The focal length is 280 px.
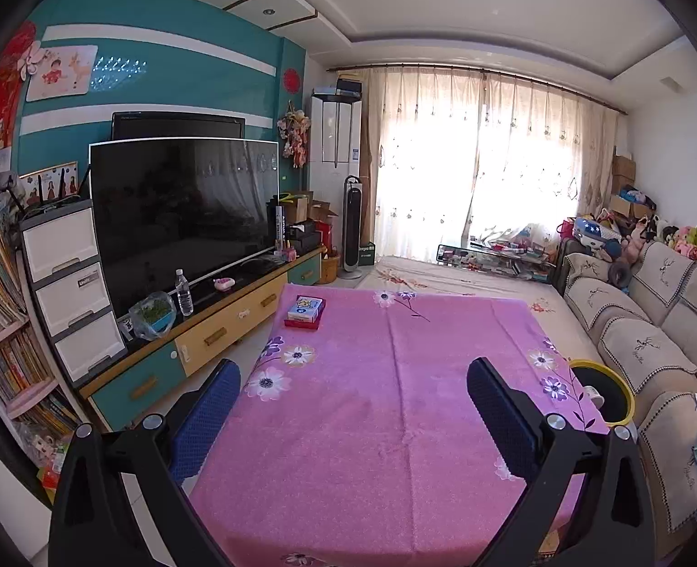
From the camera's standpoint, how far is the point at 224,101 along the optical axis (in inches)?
62.44

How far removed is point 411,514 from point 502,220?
304.1 centimetres

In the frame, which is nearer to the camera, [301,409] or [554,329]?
[301,409]

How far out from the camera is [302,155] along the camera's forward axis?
235.4 centimetres

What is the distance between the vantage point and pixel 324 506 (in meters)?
0.220

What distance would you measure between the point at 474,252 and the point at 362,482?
106.58 inches

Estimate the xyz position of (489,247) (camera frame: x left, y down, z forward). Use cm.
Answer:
(-146.1, -37.6, 263.6)

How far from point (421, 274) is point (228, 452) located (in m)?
2.241

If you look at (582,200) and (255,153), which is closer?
(255,153)

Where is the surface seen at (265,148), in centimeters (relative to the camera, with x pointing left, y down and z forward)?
(61.0, -99.4, 182.8)

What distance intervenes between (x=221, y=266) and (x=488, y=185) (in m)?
2.626

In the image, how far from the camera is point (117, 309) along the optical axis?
3.271 feet

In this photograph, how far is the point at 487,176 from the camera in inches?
99.40

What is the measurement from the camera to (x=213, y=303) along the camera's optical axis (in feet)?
4.348

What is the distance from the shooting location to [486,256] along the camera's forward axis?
254.1 centimetres

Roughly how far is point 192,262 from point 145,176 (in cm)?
59.1

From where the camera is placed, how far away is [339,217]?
102.70 inches

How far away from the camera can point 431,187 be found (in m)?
2.781

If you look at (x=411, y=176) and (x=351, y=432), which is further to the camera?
(x=411, y=176)

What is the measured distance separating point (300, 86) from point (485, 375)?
2971mm

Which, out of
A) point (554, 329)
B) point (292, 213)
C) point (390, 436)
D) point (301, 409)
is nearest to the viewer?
point (390, 436)

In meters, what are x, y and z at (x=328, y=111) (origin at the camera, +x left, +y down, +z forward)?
(0.194, -1.640, 2.308)

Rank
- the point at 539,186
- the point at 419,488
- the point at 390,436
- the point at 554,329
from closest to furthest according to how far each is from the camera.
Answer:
the point at 419,488 < the point at 390,436 < the point at 554,329 < the point at 539,186
